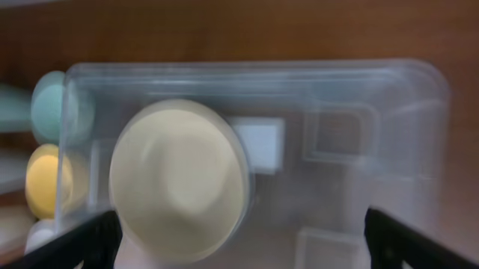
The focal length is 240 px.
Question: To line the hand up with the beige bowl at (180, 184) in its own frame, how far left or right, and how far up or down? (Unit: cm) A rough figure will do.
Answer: left: 9; down: 15

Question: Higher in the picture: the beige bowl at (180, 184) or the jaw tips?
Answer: the beige bowl at (180, 184)

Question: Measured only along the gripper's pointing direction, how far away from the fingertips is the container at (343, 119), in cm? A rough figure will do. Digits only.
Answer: 22

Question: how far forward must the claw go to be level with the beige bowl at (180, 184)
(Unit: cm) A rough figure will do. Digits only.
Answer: 23

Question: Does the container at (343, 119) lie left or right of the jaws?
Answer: right

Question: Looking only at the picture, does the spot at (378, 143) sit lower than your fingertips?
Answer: no

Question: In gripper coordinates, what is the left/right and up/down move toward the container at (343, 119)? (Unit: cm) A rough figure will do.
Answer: right: 13; down: 4

